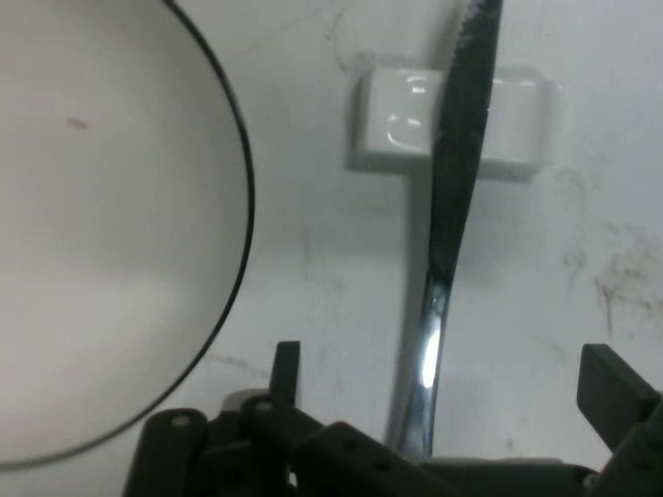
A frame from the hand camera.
The camera is separated from pixel (112, 159) by 24.2 centimeters.
The camera is separated from the knife located at (448, 223) by 24.6 centimeters.
The camera is separated from the black-rimmed plate located at (92, 228) by 24.4 centimeters.
The camera is separated from pixel (284, 322) by 25.4 centimeters.
